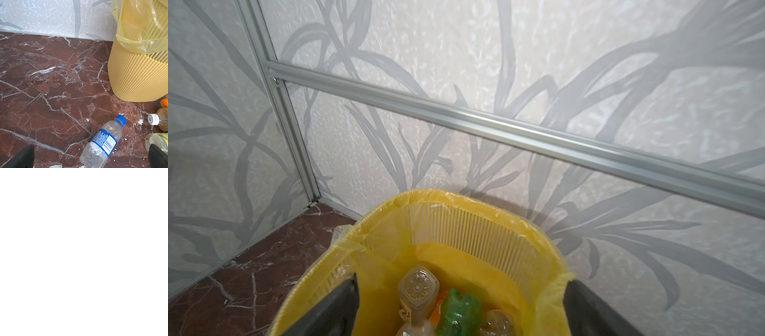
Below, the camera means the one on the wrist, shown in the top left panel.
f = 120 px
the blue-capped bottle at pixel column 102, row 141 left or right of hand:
Right.
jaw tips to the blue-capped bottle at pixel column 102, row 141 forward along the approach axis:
5.1 inches.
